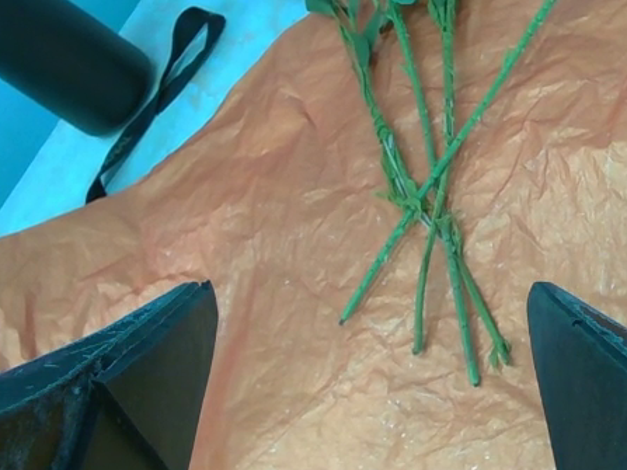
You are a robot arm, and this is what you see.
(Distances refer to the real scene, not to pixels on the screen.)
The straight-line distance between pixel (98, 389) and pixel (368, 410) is 10.0 in.
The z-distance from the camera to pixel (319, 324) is 14.5 in.
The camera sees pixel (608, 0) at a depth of 13.2 in.
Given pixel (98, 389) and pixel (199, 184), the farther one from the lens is pixel (199, 184).
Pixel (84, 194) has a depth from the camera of 23.7 in.
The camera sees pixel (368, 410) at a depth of 12.9 in.
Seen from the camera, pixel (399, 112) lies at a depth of 15.6 in.
